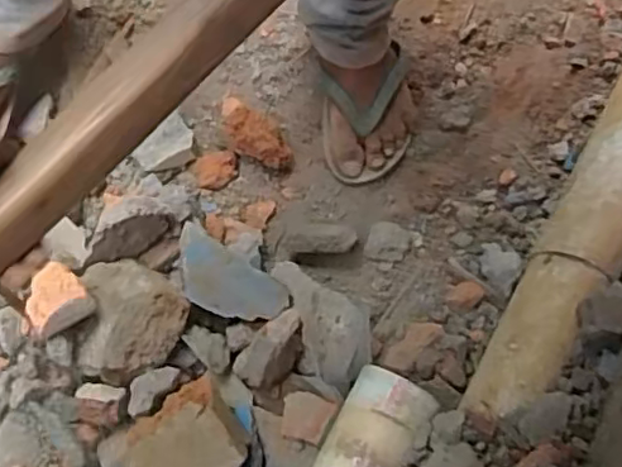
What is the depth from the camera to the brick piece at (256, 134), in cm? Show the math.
Edge pixels: (220, 117), (292, 155)
True size parallel to the image plane ≈ 9.9 cm
Size in pixels = √((292 − 220)² + (155 − 117)²) = 81 px
Focal length ≈ 730 px
Depth = focal length × true size / size in pixels = 730 × 9.9 / 81 = 89.2 cm
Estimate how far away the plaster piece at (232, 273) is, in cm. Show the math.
Edge pixels: (180, 233), (286, 308)
True size parallel to the image plane ≈ 13.9 cm
Size in pixels = √((286 − 180)² + (308 − 233)²) = 130 px
Depth = focal length × true size / size in pixels = 730 × 13.9 / 130 = 78.1 cm
